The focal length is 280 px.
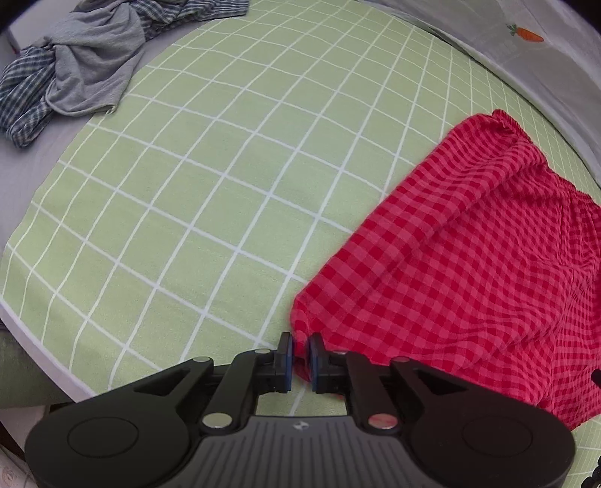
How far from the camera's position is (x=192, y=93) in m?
0.204

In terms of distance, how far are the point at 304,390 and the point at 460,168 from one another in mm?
236

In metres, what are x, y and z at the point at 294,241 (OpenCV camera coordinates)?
(-0.004, -0.021, 0.186)

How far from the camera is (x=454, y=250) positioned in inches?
7.67

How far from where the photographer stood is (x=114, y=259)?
165 mm

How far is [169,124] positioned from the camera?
19.4 cm

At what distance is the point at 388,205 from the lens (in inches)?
7.77

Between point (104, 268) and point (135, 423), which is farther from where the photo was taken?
point (104, 268)

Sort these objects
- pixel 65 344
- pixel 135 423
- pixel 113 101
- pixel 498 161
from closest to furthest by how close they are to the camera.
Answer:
pixel 135 423, pixel 65 344, pixel 113 101, pixel 498 161

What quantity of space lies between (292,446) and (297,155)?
197 millimetres

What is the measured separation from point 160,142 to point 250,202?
0.096 m

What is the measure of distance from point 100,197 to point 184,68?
0.522 ft

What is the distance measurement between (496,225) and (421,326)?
0.439 ft

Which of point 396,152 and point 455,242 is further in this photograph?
point 396,152

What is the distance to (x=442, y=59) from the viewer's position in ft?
0.934

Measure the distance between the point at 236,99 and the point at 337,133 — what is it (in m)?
0.095

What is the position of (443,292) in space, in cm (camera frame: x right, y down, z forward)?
(10.4, 1.4, 18.6)

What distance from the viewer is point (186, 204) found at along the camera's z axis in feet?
0.595

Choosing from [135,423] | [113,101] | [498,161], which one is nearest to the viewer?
[135,423]

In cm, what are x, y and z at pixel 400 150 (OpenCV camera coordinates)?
(8.8, -10.9, 22.0)

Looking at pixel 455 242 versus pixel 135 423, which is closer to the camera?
pixel 135 423

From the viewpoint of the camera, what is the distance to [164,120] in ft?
0.636

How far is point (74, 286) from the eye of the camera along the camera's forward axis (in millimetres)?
155
